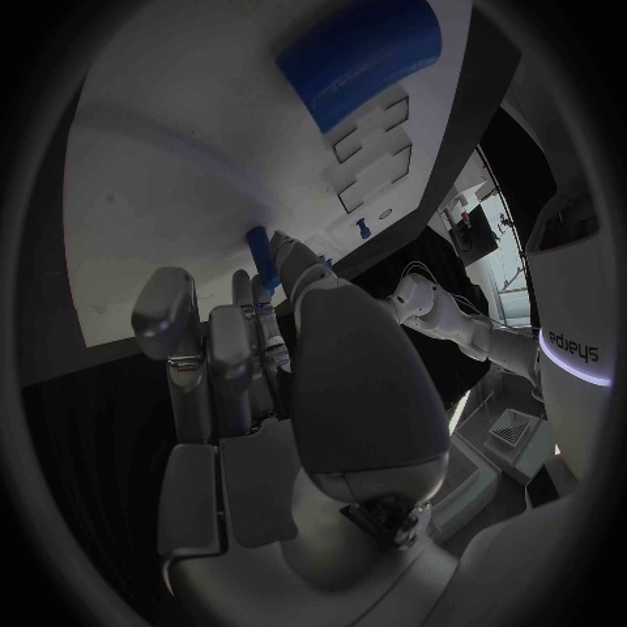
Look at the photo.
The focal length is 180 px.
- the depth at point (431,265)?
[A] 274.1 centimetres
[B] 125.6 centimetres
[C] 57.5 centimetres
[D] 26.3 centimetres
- B
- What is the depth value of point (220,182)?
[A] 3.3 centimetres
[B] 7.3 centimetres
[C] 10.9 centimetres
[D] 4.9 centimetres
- B
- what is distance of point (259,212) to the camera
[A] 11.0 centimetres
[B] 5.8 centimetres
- A
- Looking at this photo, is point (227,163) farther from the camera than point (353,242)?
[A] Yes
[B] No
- B
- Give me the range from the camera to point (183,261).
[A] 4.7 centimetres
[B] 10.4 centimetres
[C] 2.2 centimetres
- B
